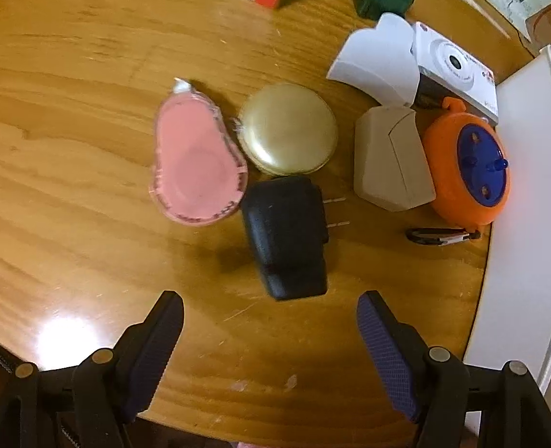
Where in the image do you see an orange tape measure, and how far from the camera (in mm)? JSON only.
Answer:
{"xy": [465, 166], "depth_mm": 148}

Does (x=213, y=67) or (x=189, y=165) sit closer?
(x=189, y=165)

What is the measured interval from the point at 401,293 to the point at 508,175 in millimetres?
113

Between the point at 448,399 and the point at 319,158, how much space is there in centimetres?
12.6

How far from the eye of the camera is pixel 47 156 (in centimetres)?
13.7

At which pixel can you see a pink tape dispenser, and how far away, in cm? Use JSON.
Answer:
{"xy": [195, 166], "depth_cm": 13.9}

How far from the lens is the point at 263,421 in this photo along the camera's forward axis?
0.509 feet

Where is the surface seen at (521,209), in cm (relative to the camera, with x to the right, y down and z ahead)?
(18.8, -1.0, 16.8)

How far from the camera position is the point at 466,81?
6.63 inches

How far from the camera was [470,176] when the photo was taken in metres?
0.149

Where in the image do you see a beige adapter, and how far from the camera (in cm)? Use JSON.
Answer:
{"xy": [391, 157], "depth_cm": 15.0}

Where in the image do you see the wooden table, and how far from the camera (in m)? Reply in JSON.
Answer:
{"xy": [26, 100], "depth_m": 0.134}

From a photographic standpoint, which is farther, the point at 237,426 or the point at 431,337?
the point at 431,337

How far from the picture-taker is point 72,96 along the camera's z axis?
0.141 metres

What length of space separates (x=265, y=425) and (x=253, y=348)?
2.25 inches

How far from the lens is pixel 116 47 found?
147 mm

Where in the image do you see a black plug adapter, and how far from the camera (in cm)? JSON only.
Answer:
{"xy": [286, 234], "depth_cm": 13.7}

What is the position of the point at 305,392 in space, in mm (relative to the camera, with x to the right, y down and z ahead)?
(19, 103, 161)

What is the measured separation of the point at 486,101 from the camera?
6.96 inches

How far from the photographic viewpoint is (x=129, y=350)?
73mm

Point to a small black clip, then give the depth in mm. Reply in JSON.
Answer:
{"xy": [442, 236], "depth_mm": 154}

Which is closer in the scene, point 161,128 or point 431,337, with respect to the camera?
point 161,128

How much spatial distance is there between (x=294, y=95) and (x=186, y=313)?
13.2 cm
